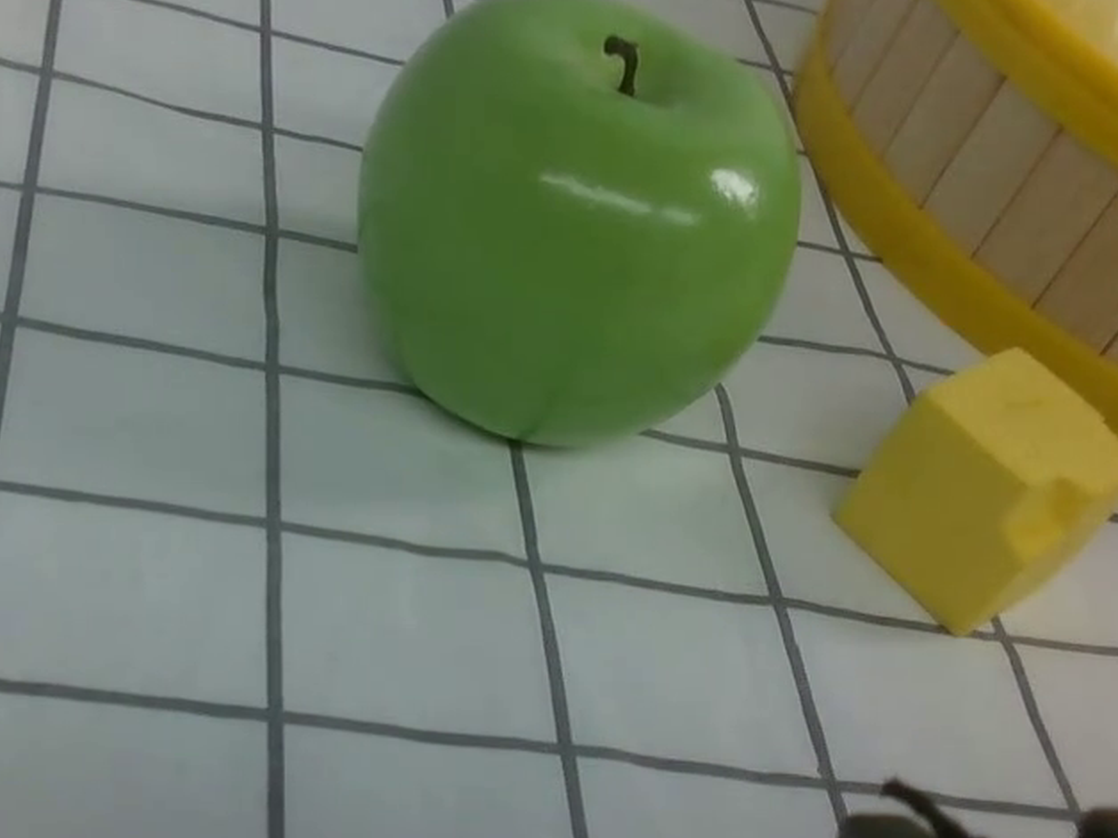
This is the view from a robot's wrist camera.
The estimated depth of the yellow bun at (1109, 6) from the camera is 37.0 cm.
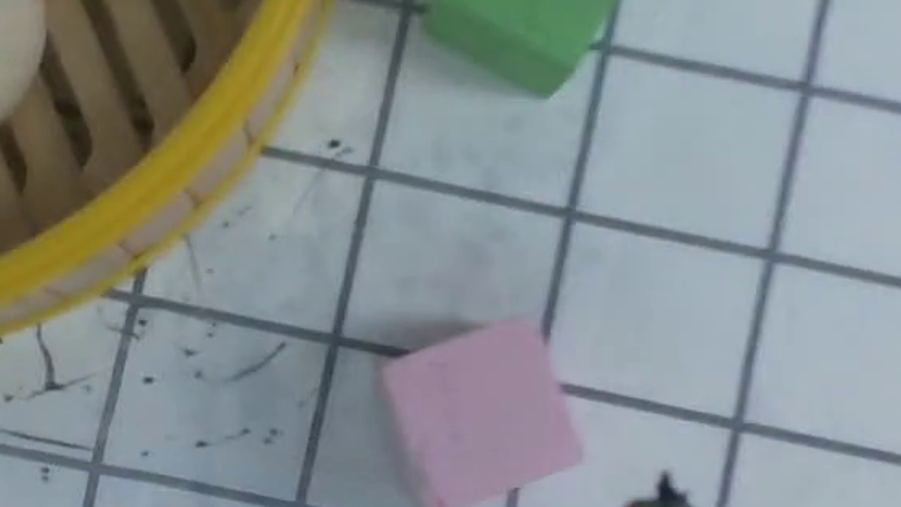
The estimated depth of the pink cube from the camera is 30.3 cm.
